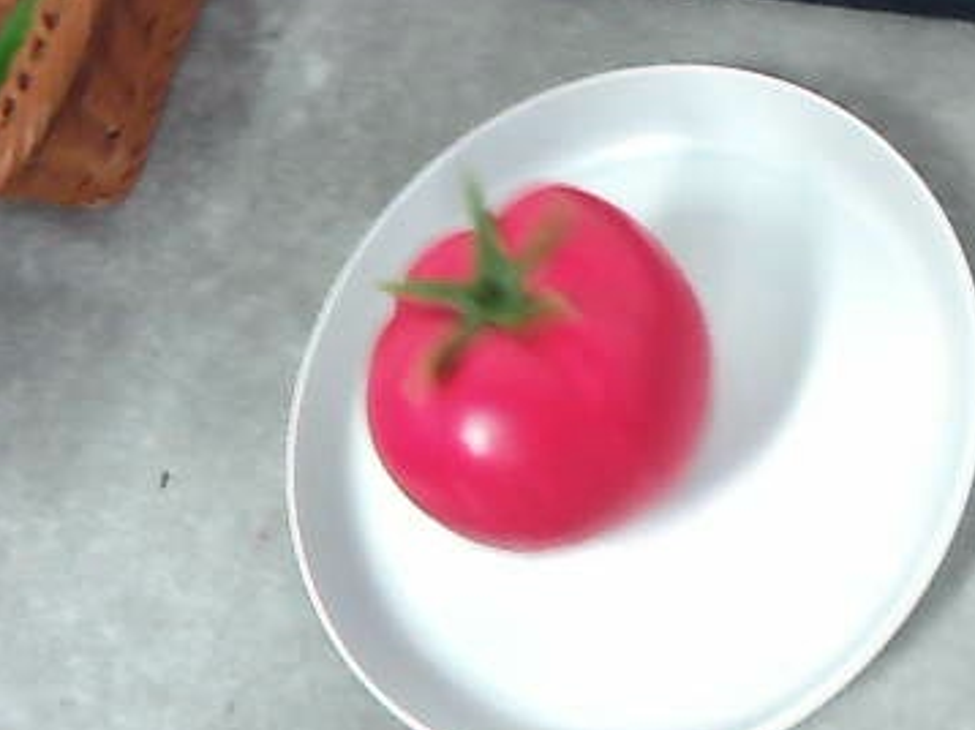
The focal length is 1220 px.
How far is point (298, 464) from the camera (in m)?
0.337
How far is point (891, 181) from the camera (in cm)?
29.7
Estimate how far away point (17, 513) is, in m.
0.395
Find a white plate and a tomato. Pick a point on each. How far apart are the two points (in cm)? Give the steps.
White plate: pixel (635, 655), depth ≈ 30.5 cm
Tomato: pixel (537, 382), depth ≈ 25.2 cm
Gap across the image ≈ 6.4 cm
Depth gap = 30.5 − 25.2 = 5.3 cm
Straight-line distance = √(gap across the image² + depth gap²) = √(6.4² + 5.3²) = 8.3 cm
